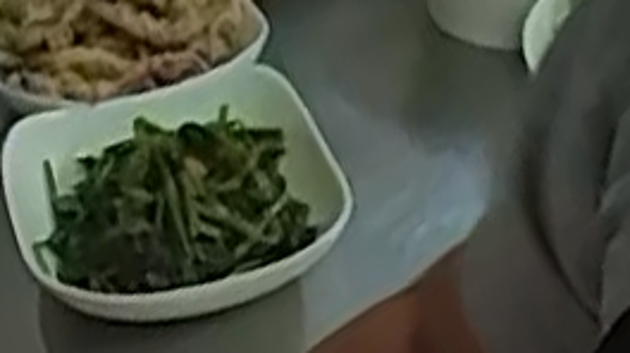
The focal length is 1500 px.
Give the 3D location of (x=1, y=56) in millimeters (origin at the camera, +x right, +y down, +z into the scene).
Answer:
(-164, -63, 777)

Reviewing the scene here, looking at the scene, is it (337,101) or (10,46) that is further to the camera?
(337,101)

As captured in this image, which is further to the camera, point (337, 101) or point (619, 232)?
point (337, 101)

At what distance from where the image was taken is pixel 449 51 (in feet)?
2.988

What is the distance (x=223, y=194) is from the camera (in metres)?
0.683

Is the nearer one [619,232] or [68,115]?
[619,232]

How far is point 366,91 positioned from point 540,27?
5.24 inches

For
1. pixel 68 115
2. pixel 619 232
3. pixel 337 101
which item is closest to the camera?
pixel 619 232

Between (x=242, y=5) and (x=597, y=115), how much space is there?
531mm

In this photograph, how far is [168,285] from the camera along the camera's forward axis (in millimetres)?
654

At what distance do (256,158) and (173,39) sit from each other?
0.111 metres

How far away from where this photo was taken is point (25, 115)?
2.384 feet

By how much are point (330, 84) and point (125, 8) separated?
0.144 metres

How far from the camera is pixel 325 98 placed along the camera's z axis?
863mm

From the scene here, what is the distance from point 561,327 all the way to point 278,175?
359mm

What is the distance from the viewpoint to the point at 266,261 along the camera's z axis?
0.672m

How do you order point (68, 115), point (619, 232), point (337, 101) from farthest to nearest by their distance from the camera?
point (337, 101) > point (68, 115) > point (619, 232)

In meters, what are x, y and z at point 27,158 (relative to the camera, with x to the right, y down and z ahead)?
(-0.139, -0.009, 0.717)

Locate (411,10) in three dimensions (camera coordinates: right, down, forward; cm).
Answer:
(5.8, -10.0, 91.8)

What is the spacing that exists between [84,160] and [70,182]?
13 mm

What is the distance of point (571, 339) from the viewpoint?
14.67 inches

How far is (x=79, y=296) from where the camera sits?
631mm

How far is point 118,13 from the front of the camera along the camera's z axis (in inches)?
30.68
